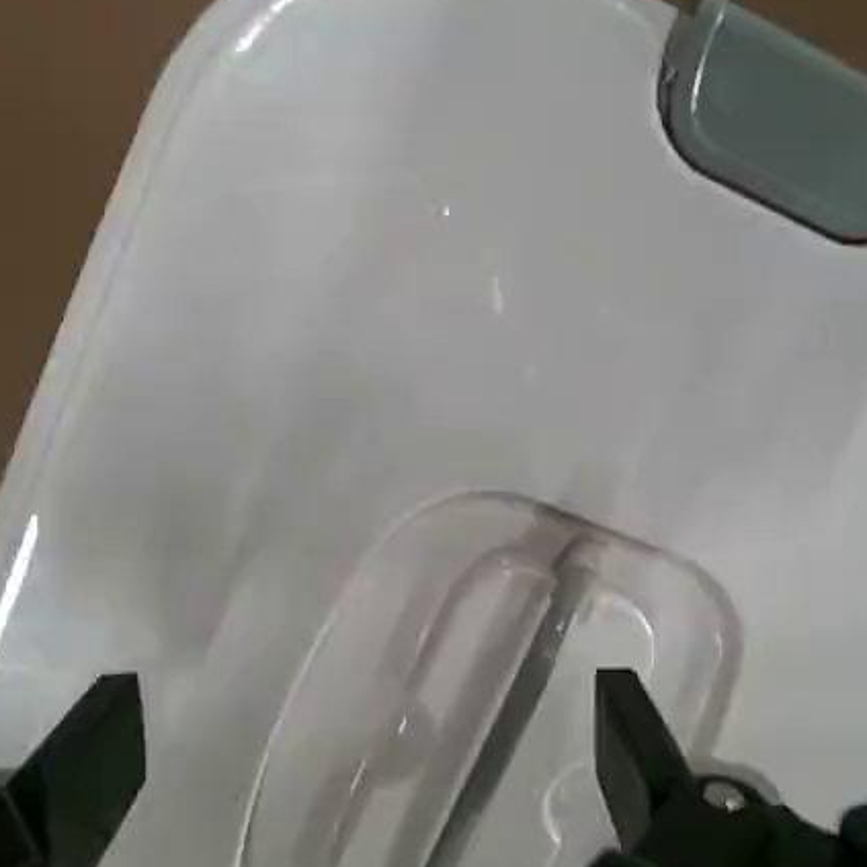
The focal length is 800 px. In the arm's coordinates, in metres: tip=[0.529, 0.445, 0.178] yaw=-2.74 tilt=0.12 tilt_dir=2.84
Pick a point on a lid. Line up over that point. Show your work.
Lid: pixel (413, 267)
Where the gripper would land: (373, 645)
Offset right in the picture ~ 0.009 m
Offset up in the picture ~ 0.079 m
Picture right, in the arm's axes = (cos(yaw), sin(yaw)) = (cos(-2.74), sin(-2.74)) = (-0.920, -0.391)
Picture up, in the arm's axes = (-sin(yaw), cos(yaw)) = (0.391, -0.920)
Move = offset right * picture right + offset up * picture up = 0.009 * (-0.920, -0.391) + 0.079 * (0.391, -0.920) = (0.023, -0.076) m
Target = tip + move = (0.529, 0.445) + (0.023, -0.076) = (0.552, 0.369) m
Length of the move = sqrt(0.023**2 + (-0.076)**2) = 0.079 m
Already lined up (within 0.02 m)? 0.079 >= 0.02, so no
